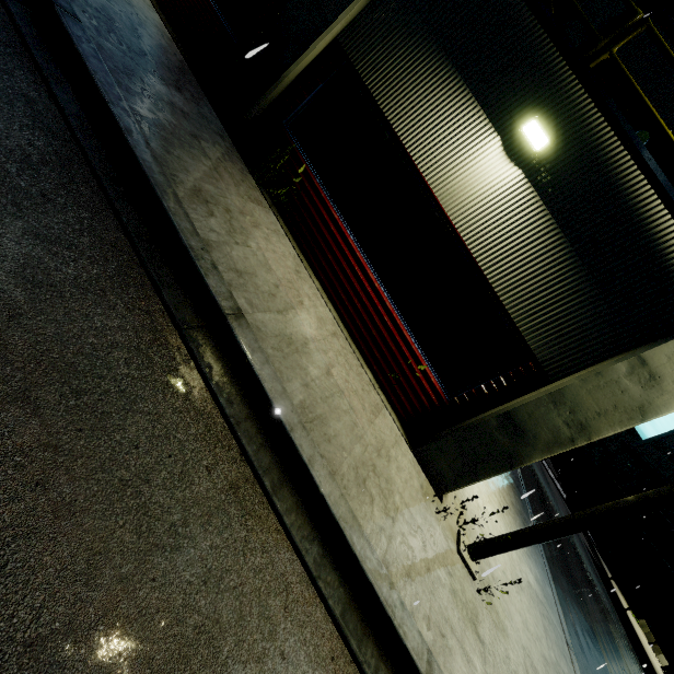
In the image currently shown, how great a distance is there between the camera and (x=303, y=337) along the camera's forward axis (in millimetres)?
4856

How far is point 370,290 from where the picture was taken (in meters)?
6.53

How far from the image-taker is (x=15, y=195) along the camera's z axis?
8.78 feet

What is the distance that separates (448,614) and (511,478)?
1034 centimetres

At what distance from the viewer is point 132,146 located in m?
3.78

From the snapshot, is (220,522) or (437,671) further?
(437,671)

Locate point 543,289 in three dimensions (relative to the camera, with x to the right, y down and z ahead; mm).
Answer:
(3251, -752, 5550)

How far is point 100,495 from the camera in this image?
2.12 metres

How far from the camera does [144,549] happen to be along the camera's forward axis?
2.17m

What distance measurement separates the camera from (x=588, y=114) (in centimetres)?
511

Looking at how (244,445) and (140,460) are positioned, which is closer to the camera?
(140,460)

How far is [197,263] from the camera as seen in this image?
366 centimetres

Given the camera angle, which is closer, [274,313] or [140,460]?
[140,460]

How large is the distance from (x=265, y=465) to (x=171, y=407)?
1.03 m

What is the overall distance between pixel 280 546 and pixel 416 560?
83.8 inches

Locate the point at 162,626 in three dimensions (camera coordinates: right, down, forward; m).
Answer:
(-1.03, 1.70, 2.04)

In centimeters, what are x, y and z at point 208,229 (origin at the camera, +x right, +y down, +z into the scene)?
(-156, -131, 424)

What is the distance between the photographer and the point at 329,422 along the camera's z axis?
4267 millimetres

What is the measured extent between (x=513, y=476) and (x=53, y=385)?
15314 mm

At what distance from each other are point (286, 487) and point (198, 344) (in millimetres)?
1622

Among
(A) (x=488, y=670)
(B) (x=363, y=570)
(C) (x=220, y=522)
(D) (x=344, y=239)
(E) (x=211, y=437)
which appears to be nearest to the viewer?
(C) (x=220, y=522)

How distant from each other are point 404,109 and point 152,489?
6.52 meters

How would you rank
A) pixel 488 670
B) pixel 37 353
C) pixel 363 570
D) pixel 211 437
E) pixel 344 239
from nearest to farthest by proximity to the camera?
pixel 37 353 < pixel 211 437 < pixel 363 570 < pixel 488 670 < pixel 344 239
